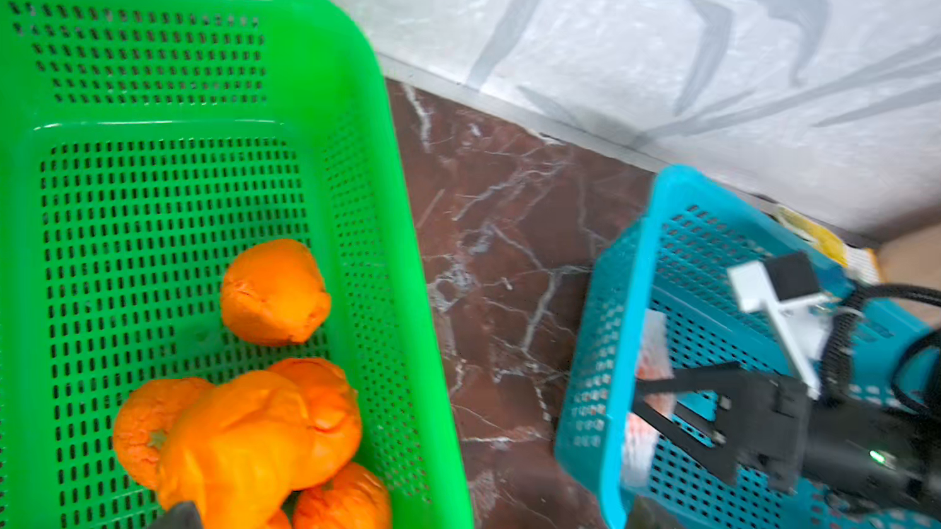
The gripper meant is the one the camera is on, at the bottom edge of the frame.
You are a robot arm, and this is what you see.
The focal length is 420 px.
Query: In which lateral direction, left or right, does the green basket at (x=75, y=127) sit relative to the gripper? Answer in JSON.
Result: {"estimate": "left"}
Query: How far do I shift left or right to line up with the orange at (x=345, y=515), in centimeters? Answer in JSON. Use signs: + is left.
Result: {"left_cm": 3.8}
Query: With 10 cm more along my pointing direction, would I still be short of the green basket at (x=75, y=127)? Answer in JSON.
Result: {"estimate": true}
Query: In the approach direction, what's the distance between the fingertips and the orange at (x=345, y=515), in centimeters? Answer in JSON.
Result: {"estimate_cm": 9.7}
